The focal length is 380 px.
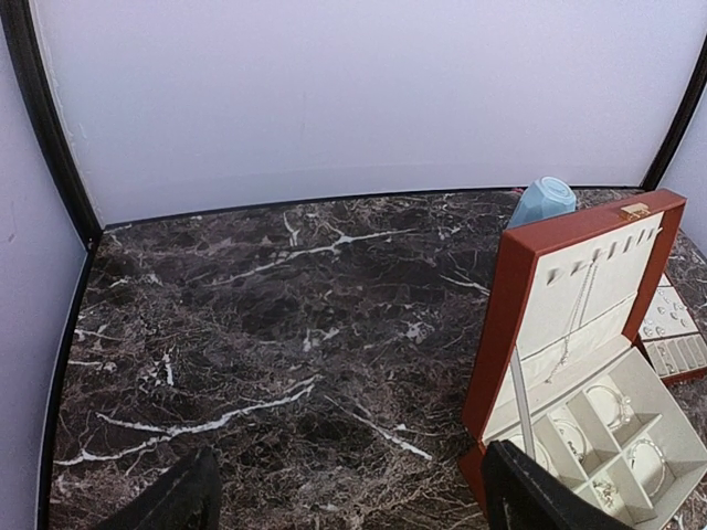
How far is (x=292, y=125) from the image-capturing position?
0.491 metres

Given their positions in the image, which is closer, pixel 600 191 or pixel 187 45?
pixel 187 45

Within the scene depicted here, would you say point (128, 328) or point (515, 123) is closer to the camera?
point (128, 328)

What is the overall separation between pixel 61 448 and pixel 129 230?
1.069ft

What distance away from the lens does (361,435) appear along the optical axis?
1.054 ft

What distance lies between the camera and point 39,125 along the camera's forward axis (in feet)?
1.189

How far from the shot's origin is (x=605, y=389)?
0.345 meters

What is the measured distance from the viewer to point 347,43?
0.423m

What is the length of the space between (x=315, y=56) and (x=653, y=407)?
57.4 cm

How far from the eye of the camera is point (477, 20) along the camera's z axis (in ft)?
1.382

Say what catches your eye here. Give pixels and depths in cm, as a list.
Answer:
- light blue mug (544, 201): 42.4 cm

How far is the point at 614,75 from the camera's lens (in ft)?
1.667

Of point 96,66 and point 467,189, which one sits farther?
point 467,189

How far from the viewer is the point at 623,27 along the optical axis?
436 millimetres

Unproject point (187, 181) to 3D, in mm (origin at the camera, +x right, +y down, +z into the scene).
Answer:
(-230, -125, 515)

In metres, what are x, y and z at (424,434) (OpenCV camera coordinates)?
(0.075, 0.156, 0.323)

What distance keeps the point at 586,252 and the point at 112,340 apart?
0.463 m

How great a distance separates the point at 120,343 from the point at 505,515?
412 millimetres
